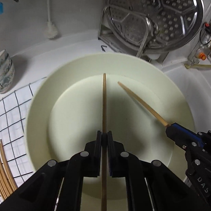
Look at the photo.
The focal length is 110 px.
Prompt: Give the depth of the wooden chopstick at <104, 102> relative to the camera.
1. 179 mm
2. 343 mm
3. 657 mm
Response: 1

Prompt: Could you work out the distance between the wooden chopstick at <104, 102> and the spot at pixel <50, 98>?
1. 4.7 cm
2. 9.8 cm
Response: 2

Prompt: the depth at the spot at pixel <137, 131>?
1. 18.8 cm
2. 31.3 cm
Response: 1

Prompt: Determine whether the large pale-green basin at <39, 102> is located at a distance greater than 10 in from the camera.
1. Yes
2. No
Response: 2

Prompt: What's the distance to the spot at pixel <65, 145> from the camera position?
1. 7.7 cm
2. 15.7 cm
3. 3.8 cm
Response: 2

